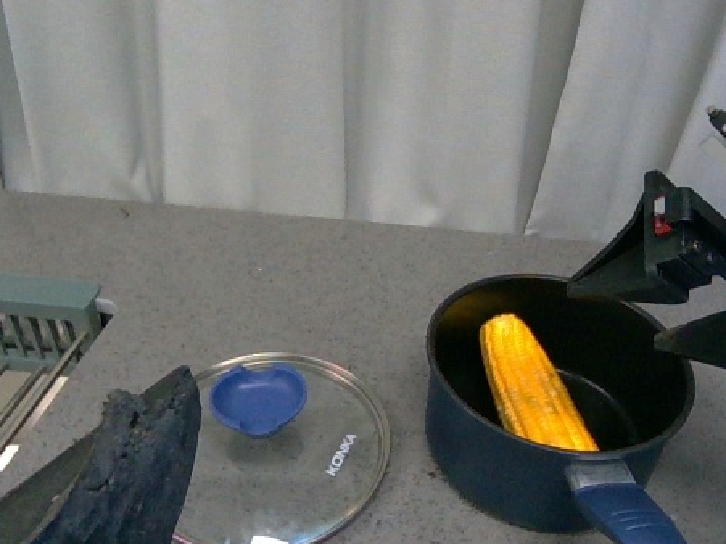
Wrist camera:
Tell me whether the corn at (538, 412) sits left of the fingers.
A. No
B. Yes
A
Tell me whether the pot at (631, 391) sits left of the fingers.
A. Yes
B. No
B
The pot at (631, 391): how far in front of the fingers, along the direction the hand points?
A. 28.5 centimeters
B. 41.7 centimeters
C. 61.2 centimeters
A
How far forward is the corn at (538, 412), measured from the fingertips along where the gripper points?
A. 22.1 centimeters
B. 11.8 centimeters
A
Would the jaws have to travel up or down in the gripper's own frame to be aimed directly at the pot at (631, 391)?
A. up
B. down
B
